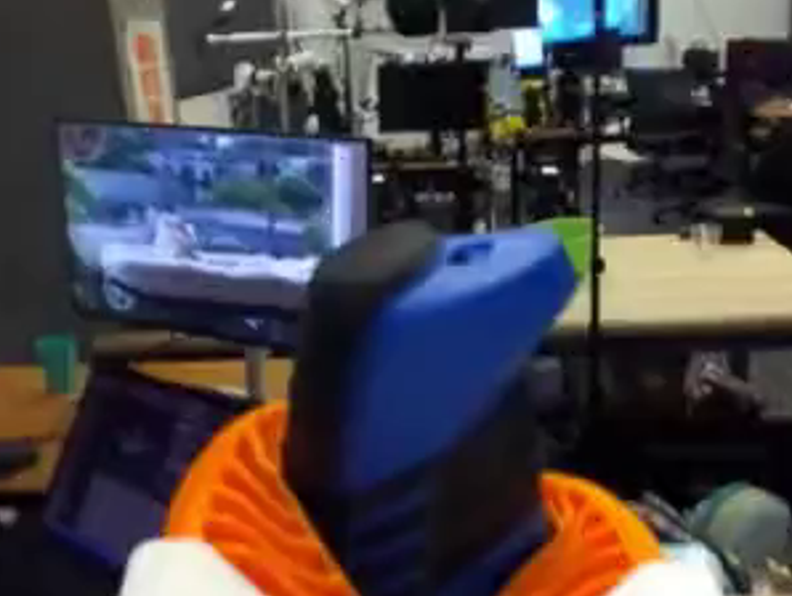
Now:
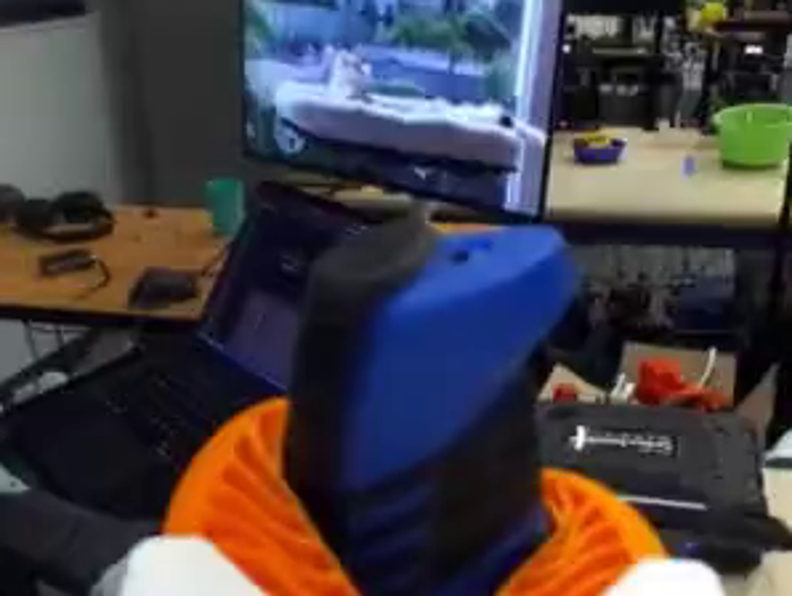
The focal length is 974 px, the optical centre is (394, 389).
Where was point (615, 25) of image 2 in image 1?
[424, 139]
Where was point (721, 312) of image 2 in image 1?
[552, 409]
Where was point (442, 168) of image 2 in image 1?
[272, 317]
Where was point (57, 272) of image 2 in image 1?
out of view
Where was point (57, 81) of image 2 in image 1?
out of view
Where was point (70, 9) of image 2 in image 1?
out of view
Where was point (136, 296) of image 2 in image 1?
out of view
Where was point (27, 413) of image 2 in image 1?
out of view
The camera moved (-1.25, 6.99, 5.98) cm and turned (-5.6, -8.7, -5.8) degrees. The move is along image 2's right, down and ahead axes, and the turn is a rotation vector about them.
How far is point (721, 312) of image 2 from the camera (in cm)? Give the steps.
In image 1: (552, 409)
Lens distortion: small
With the camera's turn undone = (552, 409) rotated by (5.6, 8.7, 5.8) degrees = (711, 337)
Disparity in y = 337 - 312 = 25 px
Pixels from centre = 337 - 389 = -52 px
Depth = (focal length · move down - pixels from centre · move ahead) / disparity = (974 · 6.99 - (-52) · 5.98) / 25 = (6808.26 - (-310.96)) / 25 = 7119.22 / 25 = 284.8 cm
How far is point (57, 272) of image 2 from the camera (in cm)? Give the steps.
In image 1: out of view, so can't triangulate
Depth ≈ 175.8 cm
